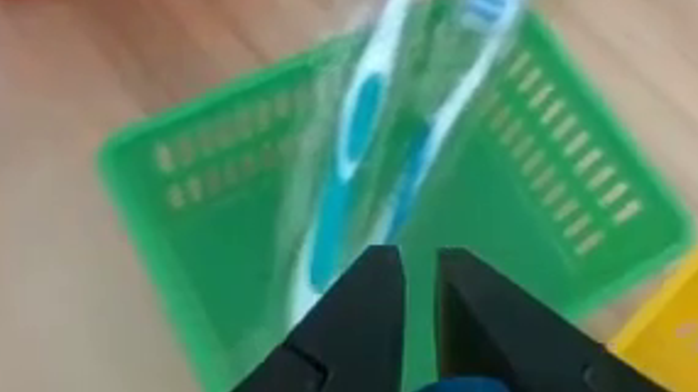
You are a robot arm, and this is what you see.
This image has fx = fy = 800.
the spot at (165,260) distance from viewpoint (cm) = 23.0
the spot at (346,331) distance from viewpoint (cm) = 7.9
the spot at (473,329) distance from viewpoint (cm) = 8.4
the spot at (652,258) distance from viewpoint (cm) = 23.9
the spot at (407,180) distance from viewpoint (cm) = 25.9
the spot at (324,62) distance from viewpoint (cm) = 25.7
